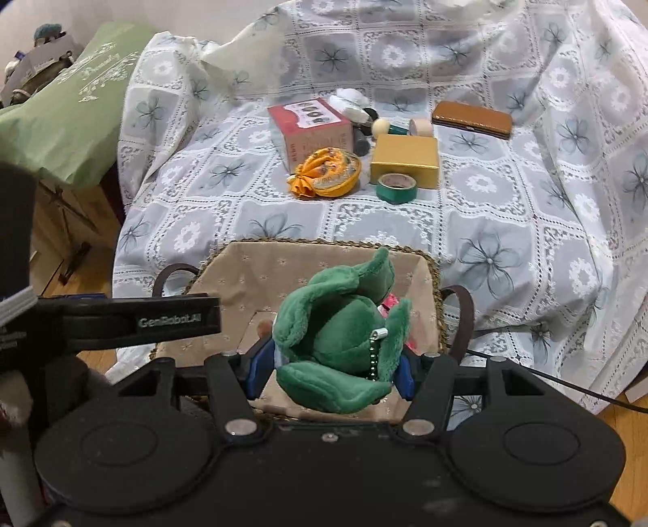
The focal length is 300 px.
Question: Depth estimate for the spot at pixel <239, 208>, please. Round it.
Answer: about 37 centimetres

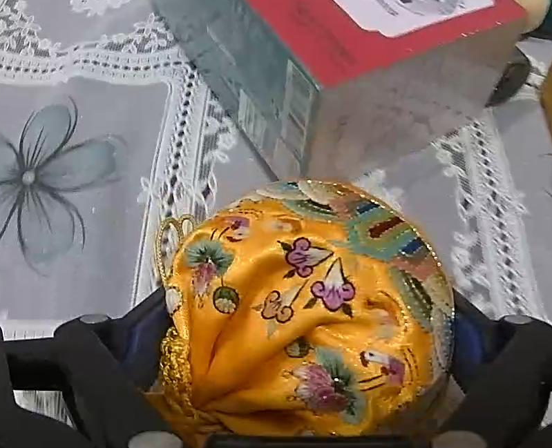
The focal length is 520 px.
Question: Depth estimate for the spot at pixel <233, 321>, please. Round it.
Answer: about 11 centimetres

